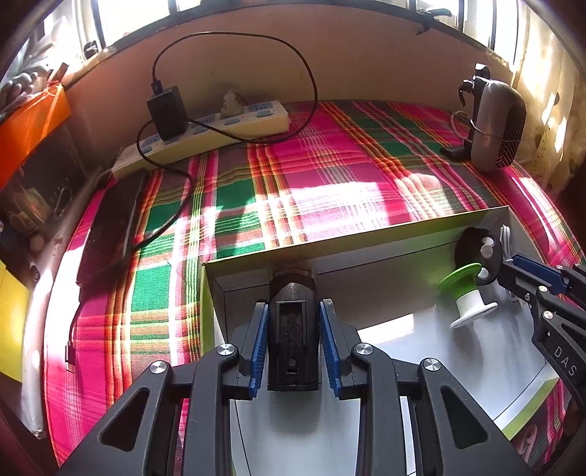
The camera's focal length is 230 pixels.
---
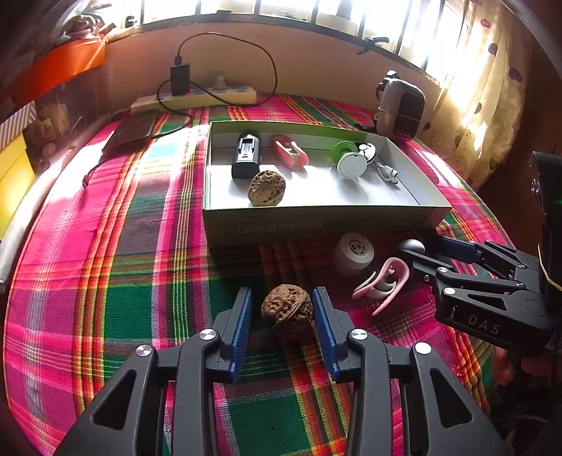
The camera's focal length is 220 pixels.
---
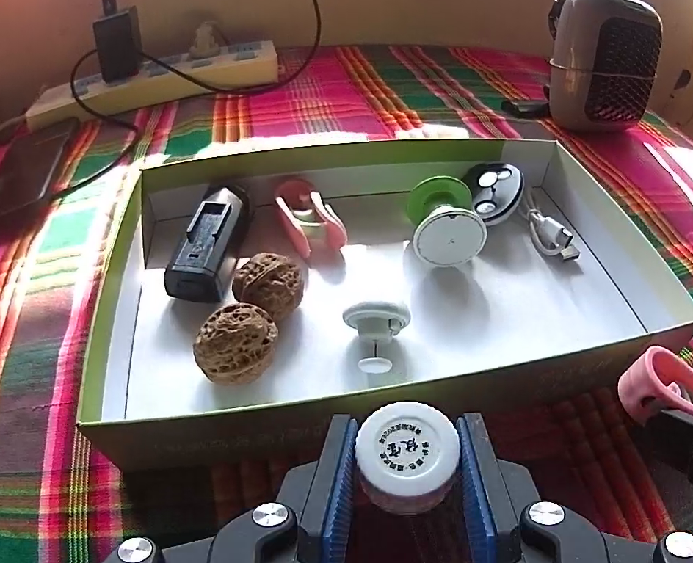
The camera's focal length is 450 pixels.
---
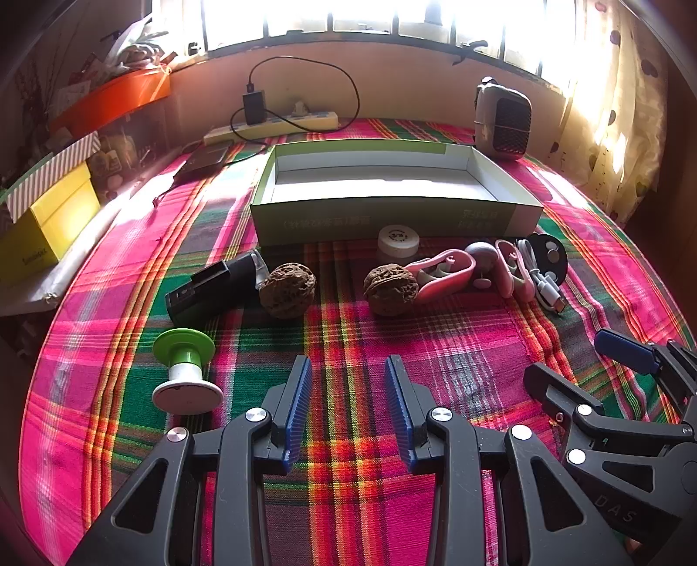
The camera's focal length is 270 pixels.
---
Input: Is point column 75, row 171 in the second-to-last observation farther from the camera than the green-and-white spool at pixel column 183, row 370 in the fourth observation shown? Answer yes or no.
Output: Yes.
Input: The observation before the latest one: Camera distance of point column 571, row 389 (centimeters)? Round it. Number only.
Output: 16
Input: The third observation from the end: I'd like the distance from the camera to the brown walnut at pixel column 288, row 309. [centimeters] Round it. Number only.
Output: 11
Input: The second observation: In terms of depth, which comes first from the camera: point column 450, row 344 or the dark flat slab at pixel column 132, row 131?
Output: point column 450, row 344
